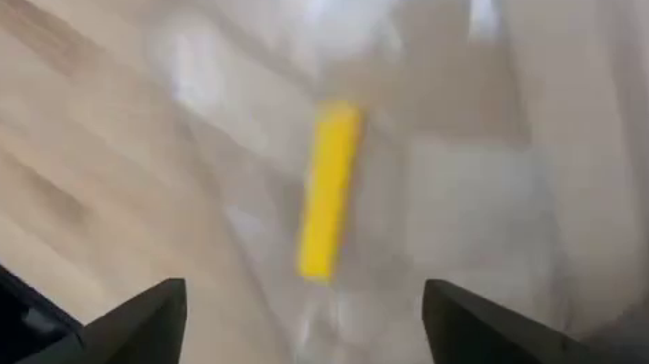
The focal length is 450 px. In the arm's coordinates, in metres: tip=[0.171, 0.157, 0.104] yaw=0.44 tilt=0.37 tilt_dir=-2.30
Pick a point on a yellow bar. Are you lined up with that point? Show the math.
Yellow bar: at (329, 187)
Spot straight below the gripper: (368, 150)
Error right in the picture: about -0.015 m
Error up in the picture: about -0.018 m
Picture right, in the arm's axes = (cos(yaw), sin(yaw)) = (cos(0.44), sin(0.44)) = (0.905, 0.426)
Picture up, in the arm's axes = (-sin(yaw), cos(yaw)) = (-0.426, 0.905)
Move = error right * picture right + error up * picture up = -0.015 * (0.905, 0.426) + (-0.018) * (-0.426, 0.905) = (-0.006, -0.023) m
Target = tip + move = (0.171, 0.157) + (-0.006, -0.023) = (0.165, 0.134) m
Length of the move = sqrt((-0.006)^2 + (-0.023)^2) = 0.024 m
Lined up (within 0.02 m)? 0.024 >= 0.02, so no
